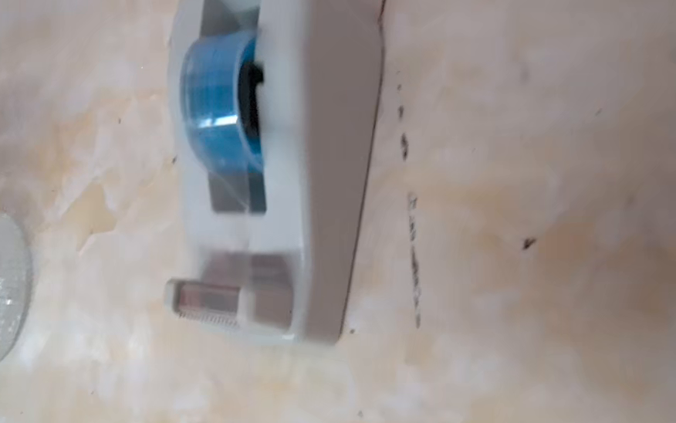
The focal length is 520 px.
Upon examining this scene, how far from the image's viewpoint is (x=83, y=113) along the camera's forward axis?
0.886 ft

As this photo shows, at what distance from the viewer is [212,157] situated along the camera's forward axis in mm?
158

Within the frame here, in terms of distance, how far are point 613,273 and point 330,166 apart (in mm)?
86

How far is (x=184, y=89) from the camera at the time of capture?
15.8 centimetres

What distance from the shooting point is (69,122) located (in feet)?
0.90

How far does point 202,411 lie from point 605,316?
0.471 ft

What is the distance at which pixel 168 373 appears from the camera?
0.21 metres

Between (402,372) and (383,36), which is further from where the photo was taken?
(383,36)

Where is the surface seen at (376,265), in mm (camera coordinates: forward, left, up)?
(181, -13, -18)

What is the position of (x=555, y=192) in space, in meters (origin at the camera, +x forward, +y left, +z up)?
(0.165, -0.063, 0.004)

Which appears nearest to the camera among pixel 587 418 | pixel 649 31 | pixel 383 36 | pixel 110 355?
pixel 587 418

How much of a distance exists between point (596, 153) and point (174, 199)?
0.529 feet

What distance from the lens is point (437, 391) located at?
163 millimetres

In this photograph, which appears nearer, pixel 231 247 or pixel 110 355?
pixel 231 247

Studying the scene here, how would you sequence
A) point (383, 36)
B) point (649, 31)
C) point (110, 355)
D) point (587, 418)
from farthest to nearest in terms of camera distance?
point (110, 355) → point (383, 36) → point (649, 31) → point (587, 418)

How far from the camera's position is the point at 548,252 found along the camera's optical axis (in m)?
0.16

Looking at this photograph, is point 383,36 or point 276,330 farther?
point 383,36

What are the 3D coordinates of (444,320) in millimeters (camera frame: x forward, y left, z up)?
(168, -33, -33)

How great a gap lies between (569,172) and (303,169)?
0.254ft

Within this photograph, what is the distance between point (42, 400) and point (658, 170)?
0.882ft

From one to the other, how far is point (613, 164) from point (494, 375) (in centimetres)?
6.5

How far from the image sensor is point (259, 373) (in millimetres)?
190

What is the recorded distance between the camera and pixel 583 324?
0.501 feet
